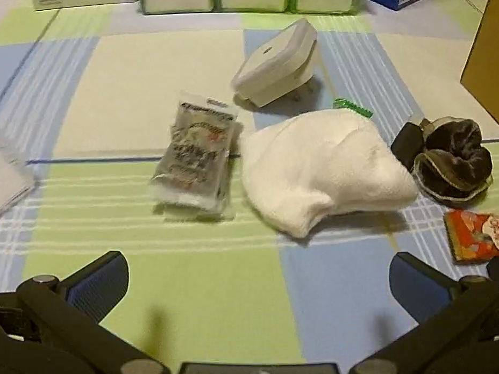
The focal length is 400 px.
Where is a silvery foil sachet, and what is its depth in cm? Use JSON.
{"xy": [198, 156], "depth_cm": 24.0}
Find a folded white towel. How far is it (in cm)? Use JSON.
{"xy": [319, 172], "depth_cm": 21.8}
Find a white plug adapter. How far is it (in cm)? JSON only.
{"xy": [276, 67], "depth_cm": 26.9}
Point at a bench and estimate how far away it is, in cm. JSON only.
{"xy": [2, 75], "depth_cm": 31.7}
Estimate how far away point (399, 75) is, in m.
0.362
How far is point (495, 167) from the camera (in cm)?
28.4
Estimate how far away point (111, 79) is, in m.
0.321
